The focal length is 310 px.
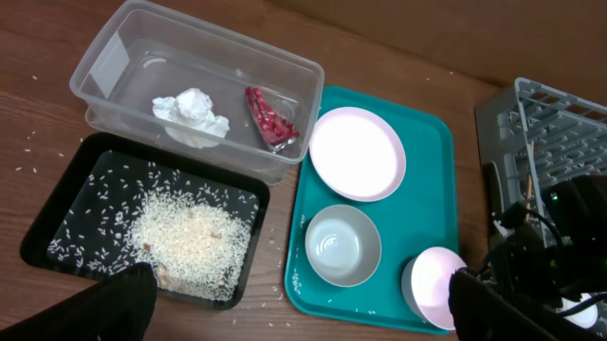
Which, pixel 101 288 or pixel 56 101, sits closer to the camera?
pixel 101 288

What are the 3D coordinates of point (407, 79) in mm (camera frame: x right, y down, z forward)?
(229, -206, 684)

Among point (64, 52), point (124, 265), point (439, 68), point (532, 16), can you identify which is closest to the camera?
point (124, 265)

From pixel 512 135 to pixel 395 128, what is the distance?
22.7 cm

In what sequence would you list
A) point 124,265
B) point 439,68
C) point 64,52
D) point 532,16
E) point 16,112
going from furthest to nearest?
1. point 439,68
2. point 532,16
3. point 64,52
4. point 16,112
5. point 124,265

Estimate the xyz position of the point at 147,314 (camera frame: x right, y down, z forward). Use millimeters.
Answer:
(-47, 43, 91)

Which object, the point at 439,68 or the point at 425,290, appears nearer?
the point at 425,290

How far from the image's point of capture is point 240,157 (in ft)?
1.45

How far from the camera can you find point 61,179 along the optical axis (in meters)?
0.39

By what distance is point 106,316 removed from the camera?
72 mm

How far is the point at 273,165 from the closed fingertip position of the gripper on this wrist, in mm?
357

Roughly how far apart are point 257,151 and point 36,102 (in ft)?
1.13

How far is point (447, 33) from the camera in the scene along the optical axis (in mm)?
654

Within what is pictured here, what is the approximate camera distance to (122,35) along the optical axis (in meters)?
0.45

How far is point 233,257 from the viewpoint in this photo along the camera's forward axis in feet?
1.47

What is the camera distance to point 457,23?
2.058 feet

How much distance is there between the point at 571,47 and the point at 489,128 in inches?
9.14

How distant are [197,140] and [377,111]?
36.7 cm

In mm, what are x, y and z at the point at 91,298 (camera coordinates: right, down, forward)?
(-48, 29, 69)

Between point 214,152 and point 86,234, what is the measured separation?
20.1cm

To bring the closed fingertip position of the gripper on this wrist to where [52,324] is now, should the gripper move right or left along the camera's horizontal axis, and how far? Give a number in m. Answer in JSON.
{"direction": "left", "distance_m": 0.047}

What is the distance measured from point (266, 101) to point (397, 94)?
29.0 centimetres

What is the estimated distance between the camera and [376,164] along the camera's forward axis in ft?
1.88

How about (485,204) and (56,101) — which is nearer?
(56,101)

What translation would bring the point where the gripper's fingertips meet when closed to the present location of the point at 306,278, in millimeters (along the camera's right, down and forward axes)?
(4, 130, 373)

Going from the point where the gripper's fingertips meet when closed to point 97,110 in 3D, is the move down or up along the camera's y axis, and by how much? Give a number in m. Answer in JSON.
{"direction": "up", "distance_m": 0.114}

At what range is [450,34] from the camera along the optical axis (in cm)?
65.5
